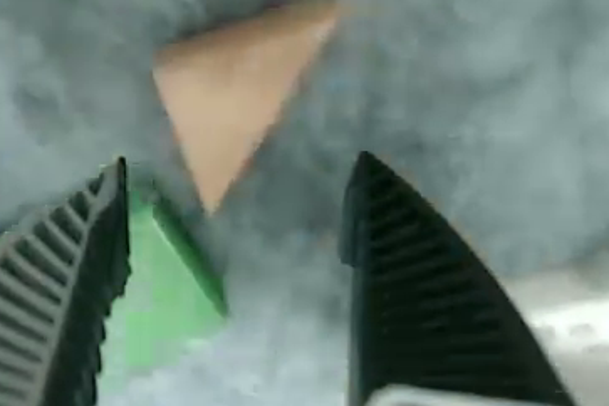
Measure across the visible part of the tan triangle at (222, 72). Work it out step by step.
True size: about 2.2 cm
Edge pixels: (177, 42), (281, 112)
Apparent size = sqrt((281 - 177)^2 + (112 - 42)^2) = 125 px
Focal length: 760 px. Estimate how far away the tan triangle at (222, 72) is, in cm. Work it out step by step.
Distance = focal length * true size / apparent size = 760 * 2.2 / 125 = 13.4 cm
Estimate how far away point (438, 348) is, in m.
0.088
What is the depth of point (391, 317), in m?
0.094
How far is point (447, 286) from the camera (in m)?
0.099
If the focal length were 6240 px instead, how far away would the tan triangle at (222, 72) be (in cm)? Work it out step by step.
Distance = focal length * true size / apparent size = 6240 * 2.2 / 125 = 109.8 cm
